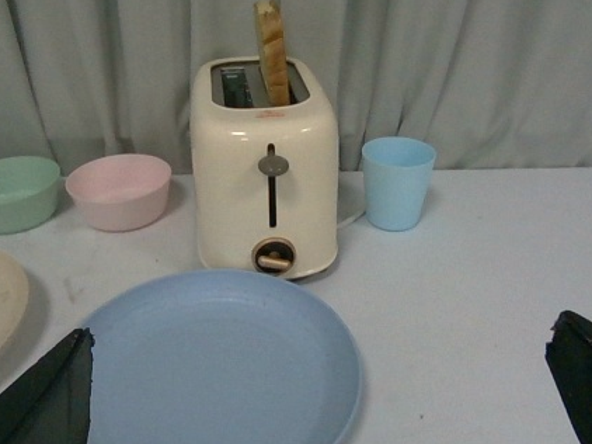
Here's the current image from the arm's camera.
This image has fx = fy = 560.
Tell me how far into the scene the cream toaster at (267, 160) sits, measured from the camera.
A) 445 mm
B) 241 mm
A)
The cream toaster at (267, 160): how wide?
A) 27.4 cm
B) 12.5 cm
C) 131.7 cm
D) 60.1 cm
B)
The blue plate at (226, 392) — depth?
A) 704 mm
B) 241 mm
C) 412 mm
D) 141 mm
C)
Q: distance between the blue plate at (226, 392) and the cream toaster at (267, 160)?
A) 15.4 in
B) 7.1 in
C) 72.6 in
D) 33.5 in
B)
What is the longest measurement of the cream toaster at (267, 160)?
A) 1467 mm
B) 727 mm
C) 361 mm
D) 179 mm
D)
